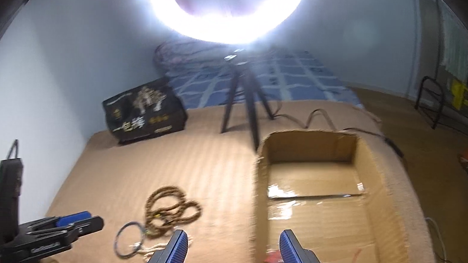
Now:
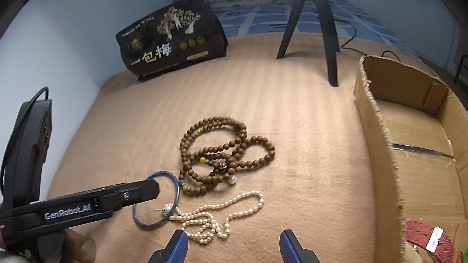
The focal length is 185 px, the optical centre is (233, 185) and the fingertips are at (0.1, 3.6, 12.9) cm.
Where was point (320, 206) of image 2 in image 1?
[225, 244]
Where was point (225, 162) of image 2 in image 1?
[171, 217]
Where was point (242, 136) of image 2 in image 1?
[183, 201]
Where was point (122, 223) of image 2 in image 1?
[106, 254]
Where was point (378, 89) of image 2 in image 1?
[286, 154]
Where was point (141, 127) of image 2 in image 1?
[120, 187]
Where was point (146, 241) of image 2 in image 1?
out of view
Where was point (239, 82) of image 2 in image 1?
[189, 156]
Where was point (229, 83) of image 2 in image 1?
[182, 157]
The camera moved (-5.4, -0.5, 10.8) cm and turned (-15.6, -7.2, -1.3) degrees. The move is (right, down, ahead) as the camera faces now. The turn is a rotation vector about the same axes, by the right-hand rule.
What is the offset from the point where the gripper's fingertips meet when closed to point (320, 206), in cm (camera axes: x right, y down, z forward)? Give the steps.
In image 1: (225, 244)
Lens distortion: too large to triangulate
Depth ≈ 14.5 cm
Right of the camera ≈ 7.4 cm
Down from the camera ≈ 1.8 cm
From the fingertips = (right, down, depth) - fingertips = (7.4, 1.8, 14.5) - (0.1, 3.6, 12.9) = (7.3, -1.8, 1.6) cm
Between the fingers? no
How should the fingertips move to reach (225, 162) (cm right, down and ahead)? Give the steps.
In image 1: (171, 217)
Lens distortion: too large to triangulate
Depth ≈ 18.1 cm
Right of the camera = (x - centre x) × depth / focal length = (225 - 233) × 18.1 / 185 = -0.8 cm
Down from the camera = (y - centre y) × depth / focal length = (162 - 185) × 18.1 / 185 = -2.3 cm
From the fingertips = (right, down, depth) - fingertips = (-0.8, -2.3, 18.1) - (0.1, 3.6, 12.9) = (-0.9, -5.9, 5.2) cm
Between the fingers? no
